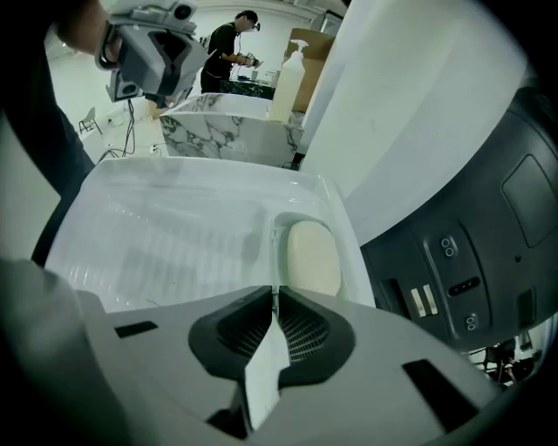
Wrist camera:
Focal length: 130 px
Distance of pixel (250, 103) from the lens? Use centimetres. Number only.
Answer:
56.1
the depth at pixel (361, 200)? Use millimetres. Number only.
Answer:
200
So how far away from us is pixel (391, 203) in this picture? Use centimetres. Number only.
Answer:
21.6
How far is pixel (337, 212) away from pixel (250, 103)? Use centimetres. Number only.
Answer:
76.7
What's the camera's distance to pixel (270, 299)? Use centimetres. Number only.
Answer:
10.0
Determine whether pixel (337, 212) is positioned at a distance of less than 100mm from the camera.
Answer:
no
